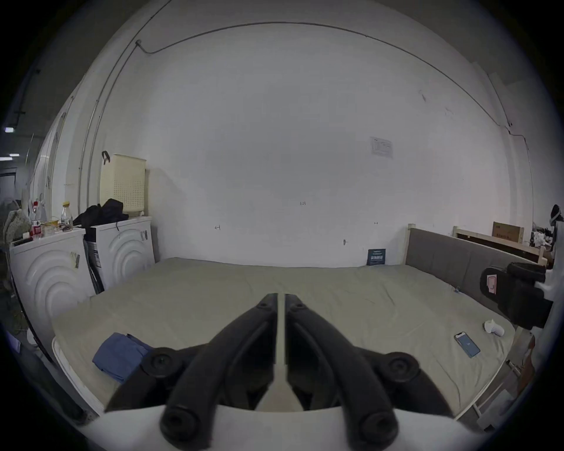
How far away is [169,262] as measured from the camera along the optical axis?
104.0cm

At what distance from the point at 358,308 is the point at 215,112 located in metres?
1.633

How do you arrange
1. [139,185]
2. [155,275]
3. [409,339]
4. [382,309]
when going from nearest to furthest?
[409,339] → [382,309] → [155,275] → [139,185]

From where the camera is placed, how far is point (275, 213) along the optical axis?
1188 mm

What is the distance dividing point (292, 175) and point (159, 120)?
139.1 cm

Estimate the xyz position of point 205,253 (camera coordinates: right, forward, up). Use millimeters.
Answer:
(-612, 1225, -214)

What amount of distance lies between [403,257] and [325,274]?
79.3 cm

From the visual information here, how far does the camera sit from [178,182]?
1.158 metres

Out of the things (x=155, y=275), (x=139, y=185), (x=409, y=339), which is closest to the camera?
(x=409, y=339)

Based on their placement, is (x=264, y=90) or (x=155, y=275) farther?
(x=264, y=90)

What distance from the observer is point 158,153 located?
112.2 centimetres

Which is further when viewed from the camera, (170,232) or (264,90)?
(170,232)

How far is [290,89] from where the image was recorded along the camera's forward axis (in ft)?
3.473

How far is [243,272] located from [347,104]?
151.7cm

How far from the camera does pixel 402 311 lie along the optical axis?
54.6 centimetres

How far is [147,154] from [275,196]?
4.247ft

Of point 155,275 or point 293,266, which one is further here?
point 293,266

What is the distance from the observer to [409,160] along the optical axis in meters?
1.123

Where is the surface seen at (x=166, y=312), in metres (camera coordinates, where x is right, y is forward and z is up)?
(-0.472, 0.515, -0.353)

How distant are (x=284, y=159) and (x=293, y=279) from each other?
0.820 meters

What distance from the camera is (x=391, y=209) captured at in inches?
46.38

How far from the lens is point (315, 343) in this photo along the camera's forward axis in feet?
0.199

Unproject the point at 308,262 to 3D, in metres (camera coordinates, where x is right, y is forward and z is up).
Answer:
(0.199, 1.229, -0.277)
